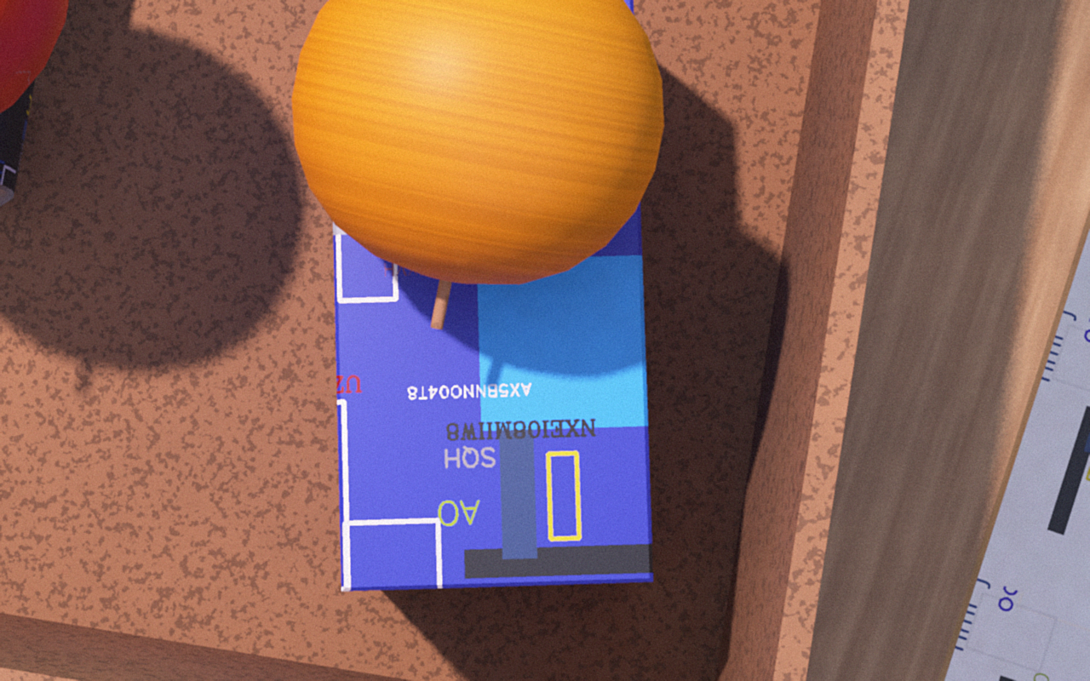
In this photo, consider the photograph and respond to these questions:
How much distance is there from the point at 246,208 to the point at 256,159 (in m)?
0.01

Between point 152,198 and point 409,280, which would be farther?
point 152,198

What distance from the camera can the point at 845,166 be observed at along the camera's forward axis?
429mm

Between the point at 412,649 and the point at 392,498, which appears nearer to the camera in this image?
the point at 392,498

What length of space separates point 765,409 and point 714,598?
0.05 metres

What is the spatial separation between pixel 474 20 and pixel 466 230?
0.125 feet

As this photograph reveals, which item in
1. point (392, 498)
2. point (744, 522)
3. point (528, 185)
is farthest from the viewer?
point (744, 522)

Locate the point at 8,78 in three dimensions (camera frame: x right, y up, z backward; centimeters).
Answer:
(-10.6, 5.2, -42.4)

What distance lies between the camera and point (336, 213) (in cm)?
40.8

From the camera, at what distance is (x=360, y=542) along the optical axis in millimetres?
449

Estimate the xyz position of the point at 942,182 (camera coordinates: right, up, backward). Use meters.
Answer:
(0.100, 0.040, -0.538)

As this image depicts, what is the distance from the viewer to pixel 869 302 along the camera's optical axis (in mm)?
536

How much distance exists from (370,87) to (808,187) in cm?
14.0

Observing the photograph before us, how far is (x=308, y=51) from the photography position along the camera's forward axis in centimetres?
40.5

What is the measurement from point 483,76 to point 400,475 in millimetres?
103

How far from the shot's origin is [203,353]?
0.53 m

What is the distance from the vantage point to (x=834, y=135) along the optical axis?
45.8 cm

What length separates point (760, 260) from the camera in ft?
1.75

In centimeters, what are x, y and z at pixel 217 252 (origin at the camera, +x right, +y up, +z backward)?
(-8.2, 2.2, -53.3)

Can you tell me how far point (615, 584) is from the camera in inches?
20.75

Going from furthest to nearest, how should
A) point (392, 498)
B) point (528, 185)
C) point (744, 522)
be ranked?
1. point (744, 522)
2. point (392, 498)
3. point (528, 185)

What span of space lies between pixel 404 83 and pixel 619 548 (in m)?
0.12

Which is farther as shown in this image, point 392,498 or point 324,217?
point 324,217
